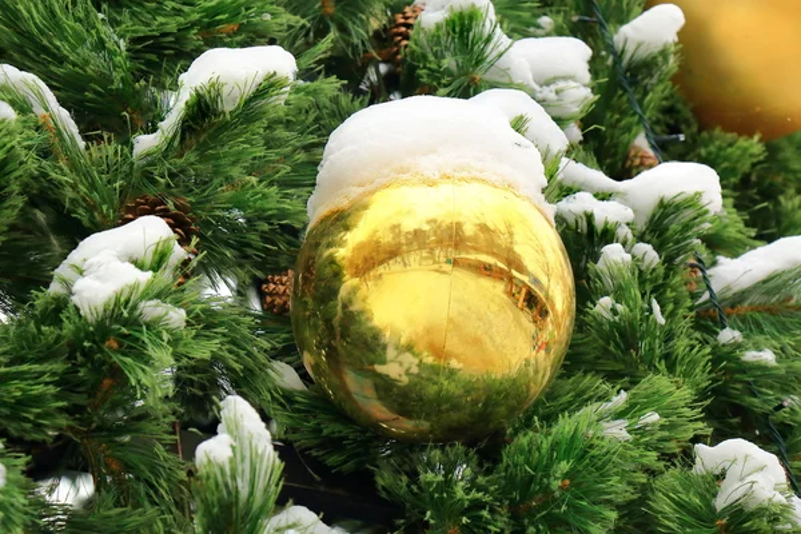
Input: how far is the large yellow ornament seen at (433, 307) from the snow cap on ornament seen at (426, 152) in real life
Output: I'd say 12.0 cm.
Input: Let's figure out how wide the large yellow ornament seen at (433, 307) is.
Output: I'd say 19.6 cm.
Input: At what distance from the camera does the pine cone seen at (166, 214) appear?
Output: Somewhere near 109.2 cm.
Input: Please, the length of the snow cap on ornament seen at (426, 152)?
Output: 17.1 cm or so.
